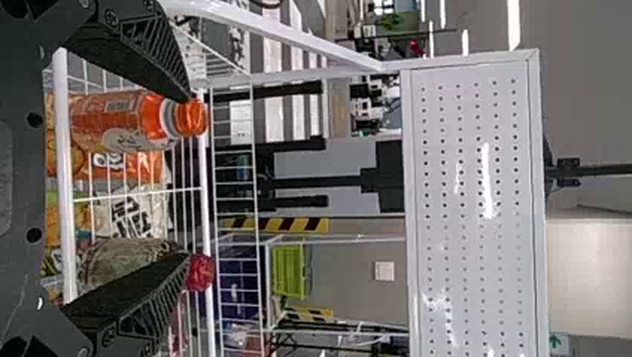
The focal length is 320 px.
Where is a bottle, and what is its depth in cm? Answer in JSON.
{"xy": [124, 122], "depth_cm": 29.5}
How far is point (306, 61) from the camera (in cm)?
463.0
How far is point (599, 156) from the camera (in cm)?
222.9
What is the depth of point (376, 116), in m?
6.176
